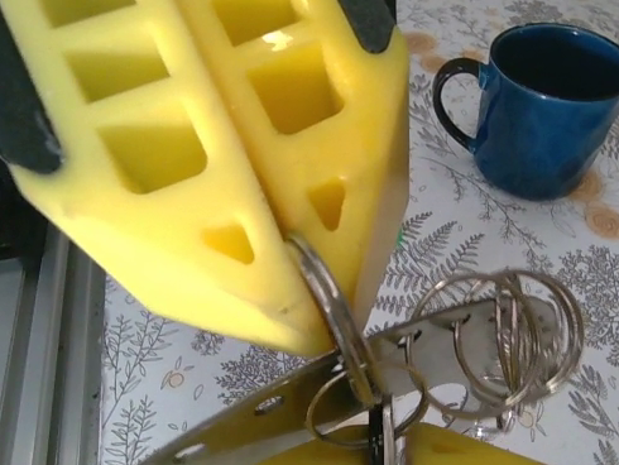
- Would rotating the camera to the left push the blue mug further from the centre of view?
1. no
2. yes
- 2
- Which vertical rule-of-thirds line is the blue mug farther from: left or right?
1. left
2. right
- 1
